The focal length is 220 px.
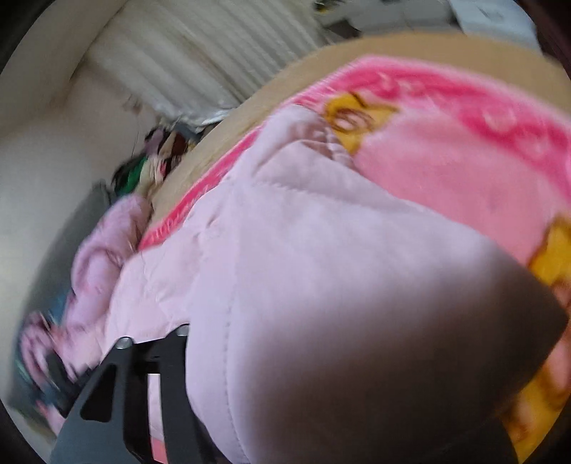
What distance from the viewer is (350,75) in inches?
14.75

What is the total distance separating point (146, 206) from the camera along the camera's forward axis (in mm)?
1085

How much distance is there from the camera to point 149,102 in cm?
185.5

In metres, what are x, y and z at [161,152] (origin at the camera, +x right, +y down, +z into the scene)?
(-1.196, -0.794, 1.793)

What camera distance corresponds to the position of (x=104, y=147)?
193.2cm

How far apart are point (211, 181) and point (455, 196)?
0.569 m

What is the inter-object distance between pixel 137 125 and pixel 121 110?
1.064ft

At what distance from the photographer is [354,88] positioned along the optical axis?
32.7cm

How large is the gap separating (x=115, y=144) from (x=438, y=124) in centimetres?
319.9

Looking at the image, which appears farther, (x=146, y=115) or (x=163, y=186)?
(x=146, y=115)

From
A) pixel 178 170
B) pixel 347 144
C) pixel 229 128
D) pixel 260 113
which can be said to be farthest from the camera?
pixel 178 170

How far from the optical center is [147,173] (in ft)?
5.178

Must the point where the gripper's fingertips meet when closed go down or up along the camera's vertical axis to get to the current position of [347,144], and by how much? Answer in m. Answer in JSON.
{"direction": "up", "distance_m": 0.159}

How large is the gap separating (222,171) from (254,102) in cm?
64.7

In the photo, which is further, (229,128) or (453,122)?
(229,128)

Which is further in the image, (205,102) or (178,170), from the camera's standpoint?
(205,102)

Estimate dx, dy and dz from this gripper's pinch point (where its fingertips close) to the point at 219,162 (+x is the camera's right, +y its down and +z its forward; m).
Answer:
(-0.192, -0.247, 0.471)

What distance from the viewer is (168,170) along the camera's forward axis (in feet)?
5.628

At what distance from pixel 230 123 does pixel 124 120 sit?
6.826 feet

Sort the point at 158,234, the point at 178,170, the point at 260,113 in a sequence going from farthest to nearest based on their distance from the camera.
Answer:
the point at 178,170 → the point at 260,113 → the point at 158,234

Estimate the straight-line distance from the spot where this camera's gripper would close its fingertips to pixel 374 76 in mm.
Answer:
406

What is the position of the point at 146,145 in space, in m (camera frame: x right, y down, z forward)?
(-1.466, -0.935, 1.851)

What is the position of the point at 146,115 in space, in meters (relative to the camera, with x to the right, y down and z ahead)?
(-1.673, -1.434, 1.975)

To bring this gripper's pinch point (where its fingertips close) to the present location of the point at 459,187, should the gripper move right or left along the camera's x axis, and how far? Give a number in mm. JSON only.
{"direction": "right", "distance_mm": 144}

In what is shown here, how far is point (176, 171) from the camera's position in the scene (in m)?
1.390

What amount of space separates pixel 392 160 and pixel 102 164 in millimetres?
2882

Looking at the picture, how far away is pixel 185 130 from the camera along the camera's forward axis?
6.956ft
